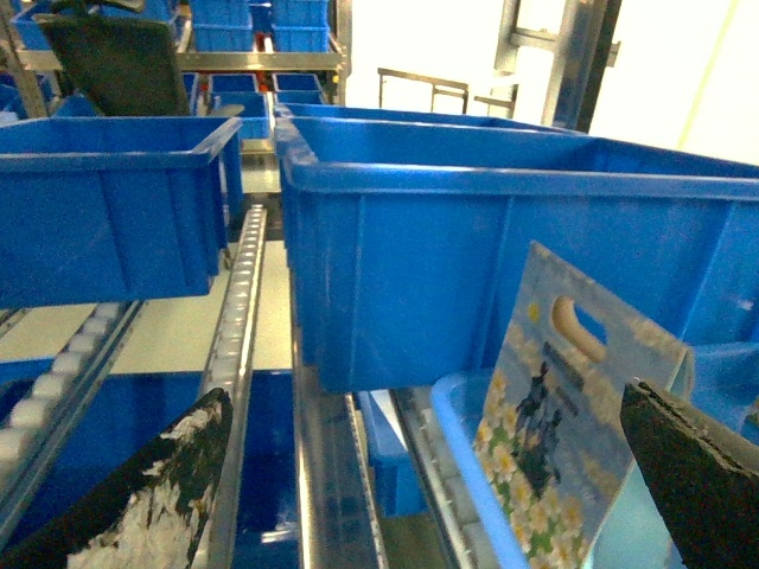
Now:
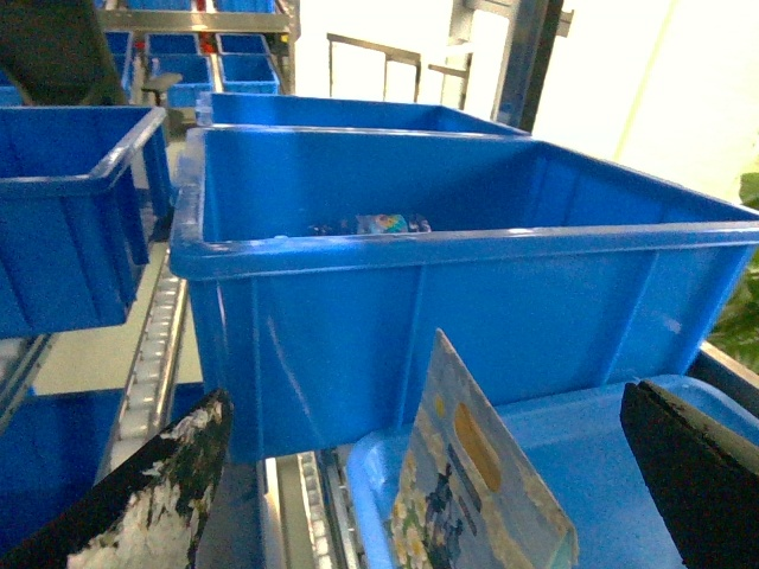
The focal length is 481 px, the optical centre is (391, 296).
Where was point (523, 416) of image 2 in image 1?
hidden
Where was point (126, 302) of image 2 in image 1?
[210, 277]
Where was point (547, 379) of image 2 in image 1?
hidden
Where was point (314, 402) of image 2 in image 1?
[403, 332]
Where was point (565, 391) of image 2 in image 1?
hidden
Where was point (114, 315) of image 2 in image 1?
[200, 285]
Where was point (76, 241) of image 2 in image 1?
[174, 211]
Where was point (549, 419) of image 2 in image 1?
hidden
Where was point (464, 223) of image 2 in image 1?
hidden
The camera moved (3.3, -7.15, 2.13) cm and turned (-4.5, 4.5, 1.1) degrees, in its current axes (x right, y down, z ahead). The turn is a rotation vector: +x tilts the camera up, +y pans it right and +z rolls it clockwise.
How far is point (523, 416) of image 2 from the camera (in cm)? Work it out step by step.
Match in image 1: hidden, so can't triangulate
Depth by eye ≈ 38.2 cm
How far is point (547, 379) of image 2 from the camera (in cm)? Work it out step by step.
Match in image 1: hidden, so can't triangulate
Depth by eye ≈ 39.3 cm
